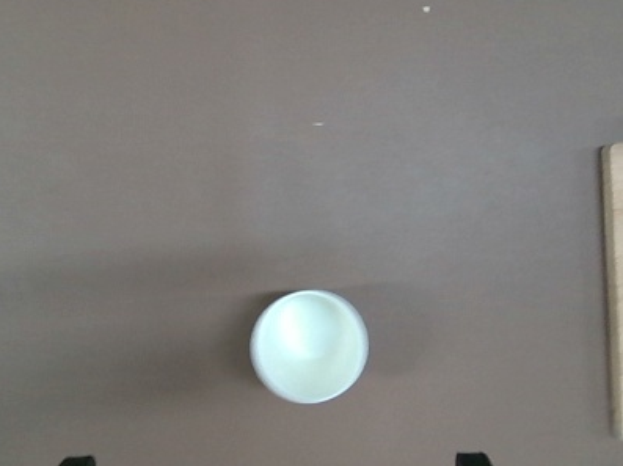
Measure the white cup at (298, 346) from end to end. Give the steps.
Actual size ~ 8.0 cm
Edge pixels: (251, 346), (367, 346)
Size in pixels = 367 - 251 = 116 px
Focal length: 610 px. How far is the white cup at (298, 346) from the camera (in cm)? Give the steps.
Distance = focal length * actual size / size in pixels = 610 * 8.0 / 116 = 42.1 cm
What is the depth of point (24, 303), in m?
0.493
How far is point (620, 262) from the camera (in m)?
0.481
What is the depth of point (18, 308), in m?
0.493
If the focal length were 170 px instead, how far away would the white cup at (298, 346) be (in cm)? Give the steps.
Distance = focal length * actual size / size in pixels = 170 * 8.0 / 116 = 11.7 cm
